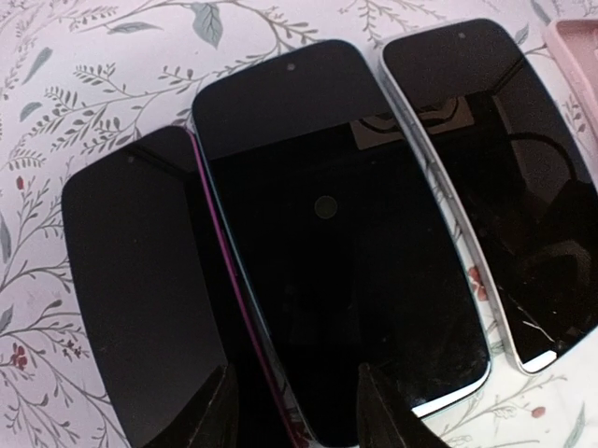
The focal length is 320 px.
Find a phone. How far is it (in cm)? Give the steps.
Pixel: (349, 273)
Endpoints: (234, 280), (437, 208)
Apparent span = √((437 − 234)² + (280 − 208)²) = 215 px
True span ≈ 7.3 cm
Depth = focal length × true span ÷ apparent span = 320 × 7.3 ÷ 215 = 10.9 cm
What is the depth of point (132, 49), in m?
0.137
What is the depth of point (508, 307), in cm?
9.4
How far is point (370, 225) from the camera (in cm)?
10.3
